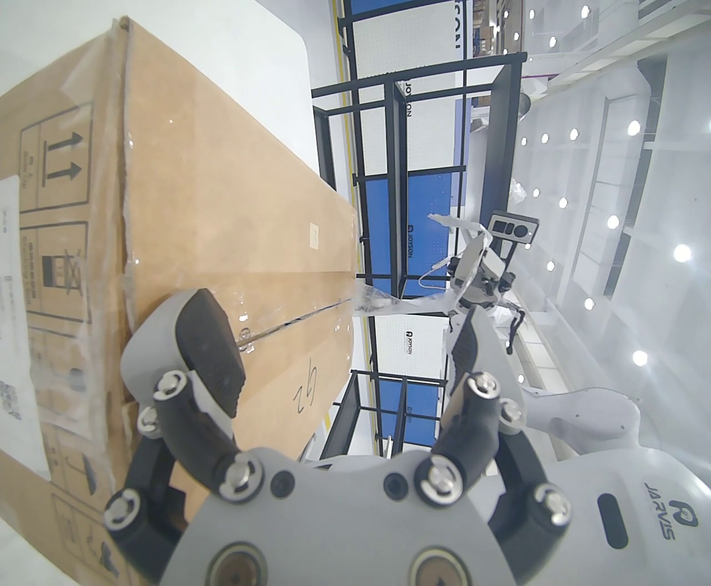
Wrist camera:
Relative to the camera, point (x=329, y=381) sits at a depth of 290 mm.
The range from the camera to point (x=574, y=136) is 4273 mm.
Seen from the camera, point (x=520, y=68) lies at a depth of 629 mm.
